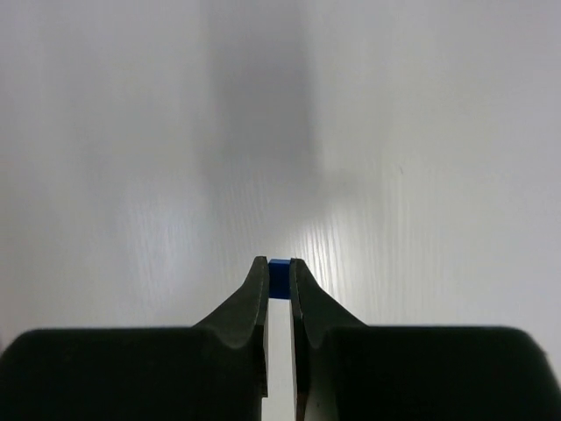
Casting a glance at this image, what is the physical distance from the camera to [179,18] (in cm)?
22.0

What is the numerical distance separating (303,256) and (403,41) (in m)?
0.159

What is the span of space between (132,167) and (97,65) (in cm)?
6.9

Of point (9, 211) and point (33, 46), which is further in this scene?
point (9, 211)

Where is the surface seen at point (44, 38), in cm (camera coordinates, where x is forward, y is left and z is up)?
(22.3, 15.8, 11.5)

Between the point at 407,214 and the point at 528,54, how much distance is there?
129 mm

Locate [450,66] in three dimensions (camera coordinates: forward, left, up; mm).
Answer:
(226, -108, 98)

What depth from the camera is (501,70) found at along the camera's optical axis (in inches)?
8.90

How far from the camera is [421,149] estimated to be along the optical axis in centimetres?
23.7

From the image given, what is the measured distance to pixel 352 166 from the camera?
0.239 metres

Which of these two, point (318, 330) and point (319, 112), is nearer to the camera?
point (318, 330)

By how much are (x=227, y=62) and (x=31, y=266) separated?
20.6 centimetres

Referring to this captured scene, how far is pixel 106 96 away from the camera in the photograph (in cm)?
23.0

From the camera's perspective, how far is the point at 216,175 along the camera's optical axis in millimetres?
240

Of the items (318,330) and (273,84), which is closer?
(318,330)

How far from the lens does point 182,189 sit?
0.242m

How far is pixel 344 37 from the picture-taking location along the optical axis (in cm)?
22.2

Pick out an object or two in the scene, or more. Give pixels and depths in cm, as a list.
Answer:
- tiny blue lego (279,281): 13.6 cm
